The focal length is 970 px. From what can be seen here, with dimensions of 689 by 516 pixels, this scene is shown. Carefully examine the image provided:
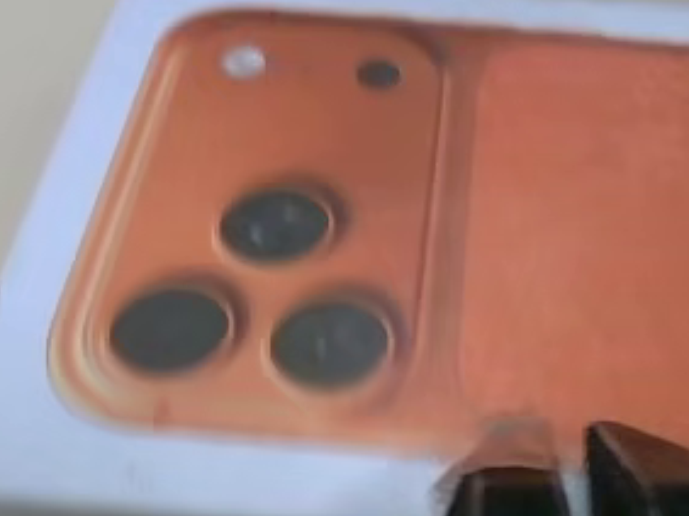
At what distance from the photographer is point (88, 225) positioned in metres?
0.133

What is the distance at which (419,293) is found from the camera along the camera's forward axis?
0.402 feet

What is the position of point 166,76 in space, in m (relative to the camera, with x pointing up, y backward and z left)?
(0.026, -0.149, 0.025)

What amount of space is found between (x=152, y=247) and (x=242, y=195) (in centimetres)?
1.4

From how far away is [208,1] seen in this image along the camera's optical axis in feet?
0.519

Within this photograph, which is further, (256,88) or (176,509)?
(256,88)

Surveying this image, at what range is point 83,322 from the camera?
0.123 metres

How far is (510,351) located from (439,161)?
32 millimetres

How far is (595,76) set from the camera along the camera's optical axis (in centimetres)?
14.3

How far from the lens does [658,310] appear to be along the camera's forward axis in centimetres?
11.7

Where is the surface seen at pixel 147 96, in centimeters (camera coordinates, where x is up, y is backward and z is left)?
(2.3, -14.6, 2.8)

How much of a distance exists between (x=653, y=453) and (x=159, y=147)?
0.086 m

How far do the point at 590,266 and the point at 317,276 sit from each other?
35mm

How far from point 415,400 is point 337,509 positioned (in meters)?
0.017

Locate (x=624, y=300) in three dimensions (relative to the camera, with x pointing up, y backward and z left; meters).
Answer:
(-0.005, -0.118, -0.035)

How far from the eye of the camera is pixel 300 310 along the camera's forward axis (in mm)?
122

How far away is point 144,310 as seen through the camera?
0.123 meters

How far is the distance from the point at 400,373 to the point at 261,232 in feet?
0.093

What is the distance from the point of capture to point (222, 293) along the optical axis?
12.4 cm
